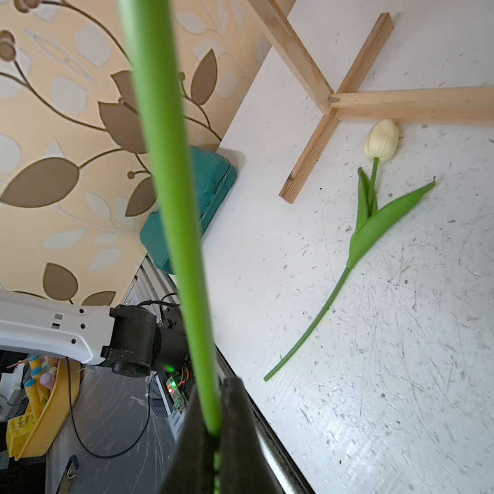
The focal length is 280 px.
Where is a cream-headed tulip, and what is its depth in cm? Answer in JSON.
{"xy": [381, 143], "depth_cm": 30.5}
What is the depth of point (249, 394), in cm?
36.3
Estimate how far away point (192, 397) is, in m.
0.09
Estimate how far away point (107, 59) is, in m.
0.53
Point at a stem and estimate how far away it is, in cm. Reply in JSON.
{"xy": [348, 268], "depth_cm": 31.0}
